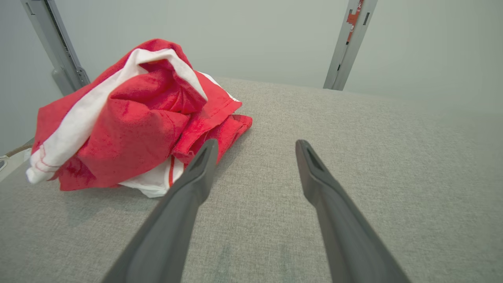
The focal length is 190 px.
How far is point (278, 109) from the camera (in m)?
0.318
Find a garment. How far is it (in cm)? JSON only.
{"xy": [123, 132], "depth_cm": 12.7}
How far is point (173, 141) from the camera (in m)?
0.161
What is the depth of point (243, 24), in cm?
59.9
